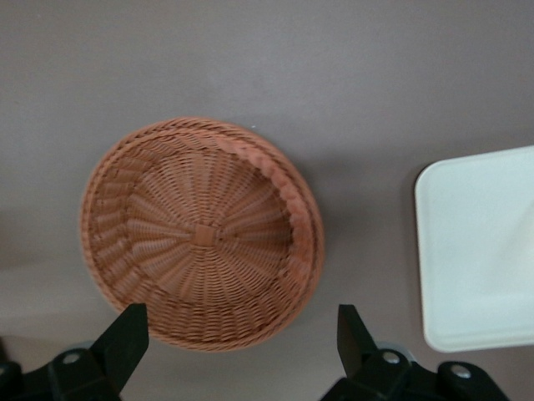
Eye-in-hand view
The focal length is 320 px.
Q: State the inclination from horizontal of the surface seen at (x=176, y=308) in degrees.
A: 56°.
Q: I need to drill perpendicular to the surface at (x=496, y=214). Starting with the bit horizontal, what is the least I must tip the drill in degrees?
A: 90°.
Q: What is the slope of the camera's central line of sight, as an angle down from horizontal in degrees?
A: 75°.
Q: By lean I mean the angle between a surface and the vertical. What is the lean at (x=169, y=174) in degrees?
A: 87°.
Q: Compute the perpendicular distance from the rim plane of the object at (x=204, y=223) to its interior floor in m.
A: 0.045 metres.
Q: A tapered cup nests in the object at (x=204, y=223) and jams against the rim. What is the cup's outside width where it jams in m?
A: 0.273 metres.
